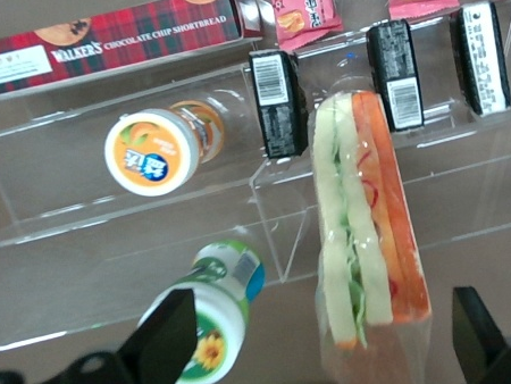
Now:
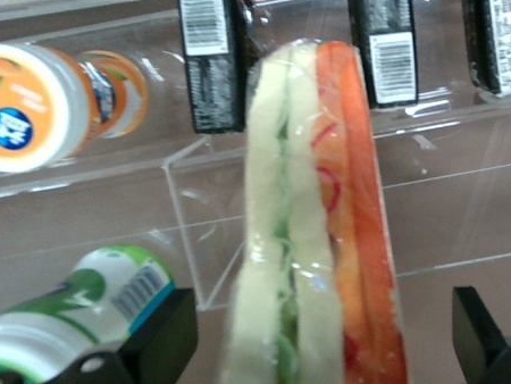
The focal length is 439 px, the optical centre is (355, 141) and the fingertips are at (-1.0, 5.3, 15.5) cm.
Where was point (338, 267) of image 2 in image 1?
[381, 240]
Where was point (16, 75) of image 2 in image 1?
[156, 132]
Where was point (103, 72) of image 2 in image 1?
[199, 120]
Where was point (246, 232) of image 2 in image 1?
[320, 223]
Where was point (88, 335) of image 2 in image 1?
[230, 296]
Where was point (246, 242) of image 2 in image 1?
[322, 230]
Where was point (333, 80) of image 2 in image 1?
[365, 120]
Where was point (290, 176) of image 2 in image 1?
[345, 187]
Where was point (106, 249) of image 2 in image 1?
[216, 243]
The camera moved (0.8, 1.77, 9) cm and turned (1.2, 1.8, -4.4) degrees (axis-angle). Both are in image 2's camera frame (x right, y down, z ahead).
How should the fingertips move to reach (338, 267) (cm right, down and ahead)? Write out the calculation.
Match in image 1: (381, 240)
Lens distortion: small
With the camera's turn undone = (381, 240) rotated by (-1.2, -1.8, 4.4) degrees = (359, 251)
Shift in x = 359 - 338 = 21 px
Pixels from centre = 359 - 355 = 4 px
Depth = (focal length * move right - pixels from centre * move ahead) / shift = (439 * 0.8 - 4 * 9) / 21 = (351.2 - 36) / 21 = 315.2 / 21 = 15.0 cm
Right of the camera = (x - centre x) * depth / focal length = (338 - 355) * 15.0 / 439 = -0.6 cm
Down from the camera = (y - centre y) * depth / focal length = (267 - 141) * 15.0 / 439 = 4.3 cm
Offset = (right, down, depth) - fingertips = (-0.6, 4.3, 15.0) - (-1.0, 5.3, 15.5) = (0.4, -1.0, -0.5) cm
Between the fingers? maybe
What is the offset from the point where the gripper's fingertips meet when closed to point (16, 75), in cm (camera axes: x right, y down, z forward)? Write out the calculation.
Match in image 1: (156, 132)
Lens distortion: small
With the camera's turn undone = (156, 132) rotated by (-1.2, -1.8, 4.4) degrees = (140, 125)
Shift in x = 140 - 16 = 124 px
Pixels from centre = 140 - 355 = -215 px
Depth = (focal length * move right - pixels from centre * move ahead) / shift = (439 * 0.8 - (-215) * 9) / 124 = (351.2 - (-1935)) / 124 = 2286.2 / 124 = 18.4 cm
Right of the camera: about -14.4 cm
Down from the camera: about -2.8 cm
Offset = (right, down, depth) - fingertips = (-14.4, -2.8, 18.4) - (-1.0, 5.3, 15.5) = (-13.4, -8.1, 2.9) cm
Between the fingers? no
